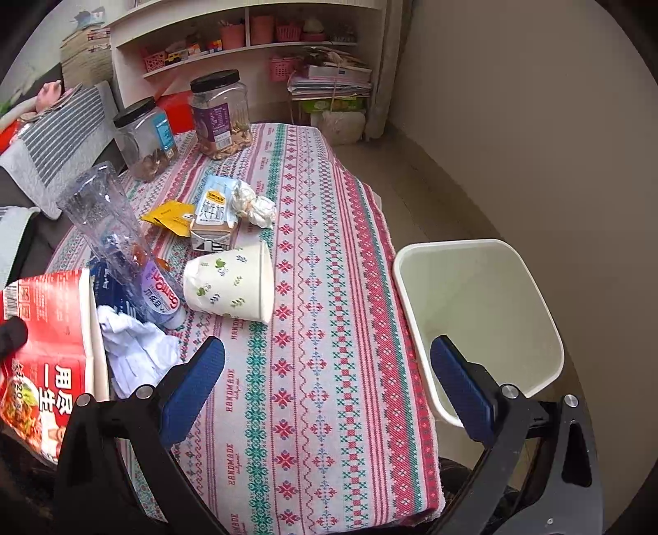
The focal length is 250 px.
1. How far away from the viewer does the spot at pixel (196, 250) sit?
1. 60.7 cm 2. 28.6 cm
2
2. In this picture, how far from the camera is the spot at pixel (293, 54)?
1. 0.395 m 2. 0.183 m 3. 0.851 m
3
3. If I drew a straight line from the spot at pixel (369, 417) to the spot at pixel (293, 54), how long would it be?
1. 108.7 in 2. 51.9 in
2
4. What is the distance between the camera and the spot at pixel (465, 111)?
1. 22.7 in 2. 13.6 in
1
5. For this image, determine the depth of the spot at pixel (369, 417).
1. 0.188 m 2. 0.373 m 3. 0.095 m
1
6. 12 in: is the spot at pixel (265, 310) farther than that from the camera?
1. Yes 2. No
2
